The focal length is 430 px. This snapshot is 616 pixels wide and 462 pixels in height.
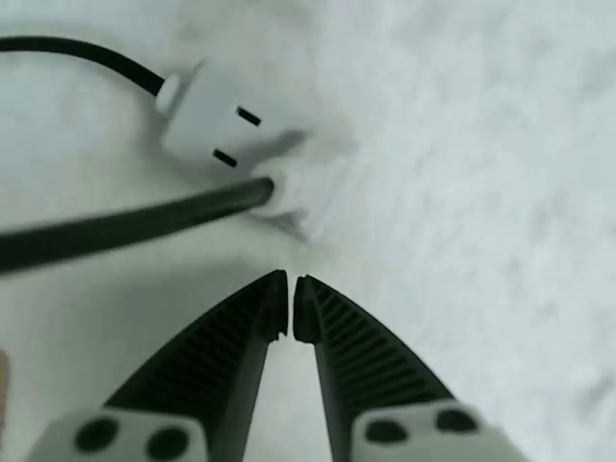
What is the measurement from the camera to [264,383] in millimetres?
136

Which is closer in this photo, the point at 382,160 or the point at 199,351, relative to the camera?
the point at 199,351

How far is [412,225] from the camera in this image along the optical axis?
5.05 inches

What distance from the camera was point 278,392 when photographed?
5.38 inches

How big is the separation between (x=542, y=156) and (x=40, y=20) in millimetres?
149

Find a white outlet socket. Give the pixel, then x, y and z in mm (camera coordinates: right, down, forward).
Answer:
[207,126], at (-31, -30, 124)

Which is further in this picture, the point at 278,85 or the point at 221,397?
the point at 278,85

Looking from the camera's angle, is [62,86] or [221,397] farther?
[62,86]

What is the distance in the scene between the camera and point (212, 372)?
0.091m

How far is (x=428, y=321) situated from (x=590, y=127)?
0.072m

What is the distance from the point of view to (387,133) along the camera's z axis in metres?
0.125

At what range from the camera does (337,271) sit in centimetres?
13.1

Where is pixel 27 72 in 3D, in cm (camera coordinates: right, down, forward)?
(-8.4, -4.6, 12.6)

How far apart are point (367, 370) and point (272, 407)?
55mm

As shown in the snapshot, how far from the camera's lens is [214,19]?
123mm

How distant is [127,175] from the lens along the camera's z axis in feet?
0.423

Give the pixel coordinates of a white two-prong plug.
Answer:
[300, 186]

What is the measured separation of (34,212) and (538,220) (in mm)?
150

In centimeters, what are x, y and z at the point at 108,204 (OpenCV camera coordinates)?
(-6.2, -0.8, 13.0)
